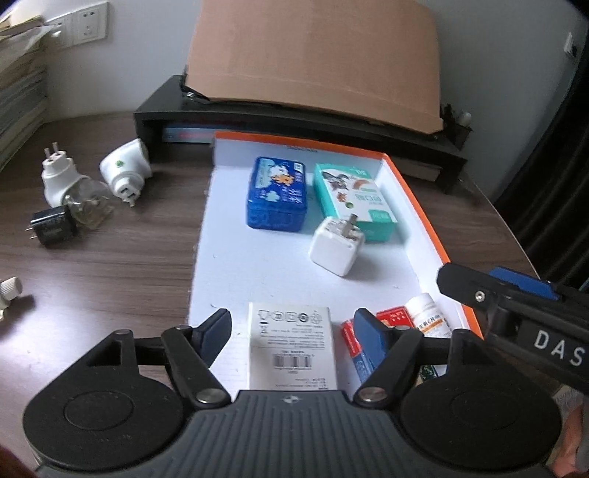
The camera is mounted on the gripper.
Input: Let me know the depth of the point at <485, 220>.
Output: 0.400 meters
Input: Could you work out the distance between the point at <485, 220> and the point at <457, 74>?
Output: 0.339 meters
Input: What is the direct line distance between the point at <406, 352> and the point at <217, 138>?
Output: 0.308 meters
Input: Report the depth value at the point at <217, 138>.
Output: 0.304 meters
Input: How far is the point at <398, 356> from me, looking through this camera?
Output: 0.080 meters
